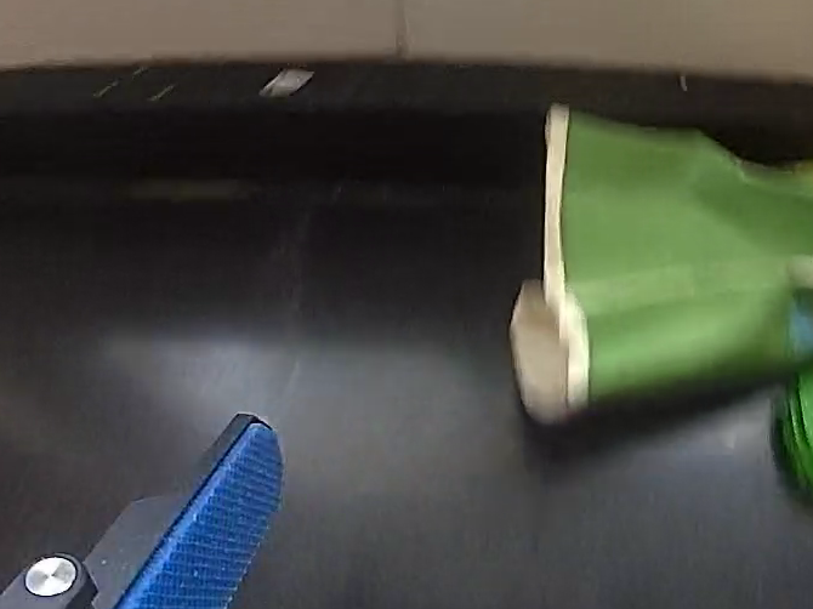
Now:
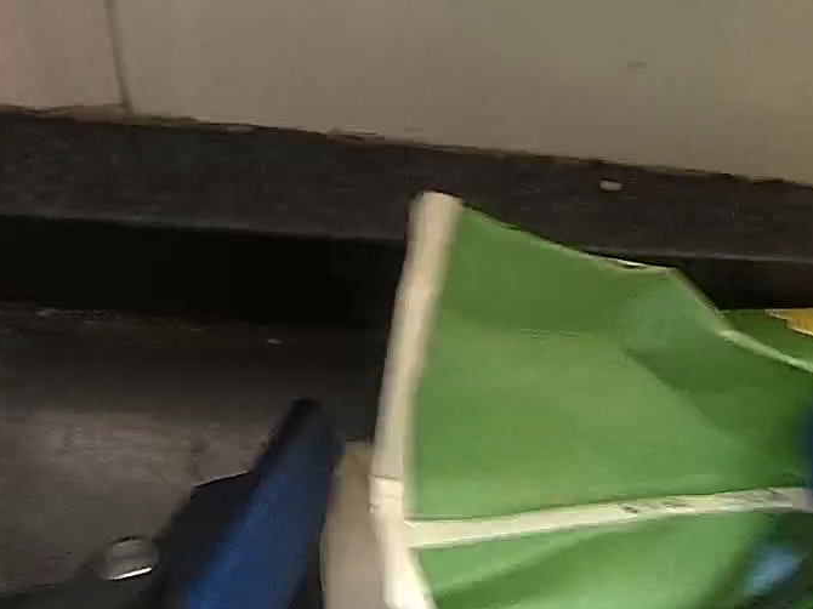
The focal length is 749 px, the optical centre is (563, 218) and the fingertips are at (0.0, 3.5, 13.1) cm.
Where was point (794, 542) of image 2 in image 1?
out of view
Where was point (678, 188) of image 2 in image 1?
[731, 86]
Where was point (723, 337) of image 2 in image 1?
[745, 182]
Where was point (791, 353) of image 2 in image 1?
[791, 186]
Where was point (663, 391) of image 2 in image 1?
[712, 214]
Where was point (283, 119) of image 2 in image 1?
[491, 55]
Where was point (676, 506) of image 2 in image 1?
[727, 283]
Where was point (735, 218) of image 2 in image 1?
[771, 103]
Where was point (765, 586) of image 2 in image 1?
[804, 344]
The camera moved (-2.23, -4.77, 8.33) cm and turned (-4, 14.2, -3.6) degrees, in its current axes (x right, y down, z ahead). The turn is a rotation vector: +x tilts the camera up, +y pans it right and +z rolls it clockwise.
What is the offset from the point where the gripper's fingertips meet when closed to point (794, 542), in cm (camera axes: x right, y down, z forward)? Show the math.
Same point in image 1: out of view, so can't triangulate
Depth by eye ≈ 11.7 cm
Right of the camera ≈ 4.0 cm
Down from the camera ≈ 5.6 cm
From the fingertips = (right, down, depth) - fingertips = (4.0, 5.6, 11.7) - (0.0, 3.5, 13.1) = (4.0, 2.1, -1.4) cm
Between the fingers? maybe
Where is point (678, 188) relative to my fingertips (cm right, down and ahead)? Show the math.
Same point in image 1: (731, 86)
Lens distortion: small
With the camera's turn undone = (731, 86) rotated by (4, -14.2, 3.6) degrees = (553, 40)
Shift in y = 40 - 188 = -148 px
Pixels from centre = 40 - 218 = -178 px
Depth = (focal length * move down - pixels from centre * move ahead) / shift = (749 * (-4.77) - (-178) * 8.33) / (-148) = (-3572.73 - (-1482.74)) / (-148) = -2089.99 / (-148) = 14.1 cm
Right of the camera = (x - centre x) * depth / focal length = (678 - 563) * 14.1 / 749 = 2.2 cm
Down from the camera = (y - centre y) * depth / focal length = (188 - 218) * 14.1 / 749 = -0.6 cm
From the fingertips = (right, down, depth) - fingertips = (2.2, -0.6, 14.1) - (0.0, 3.5, 13.1) = (2.2, -4.1, 1.0) cm
Between the fingers? no
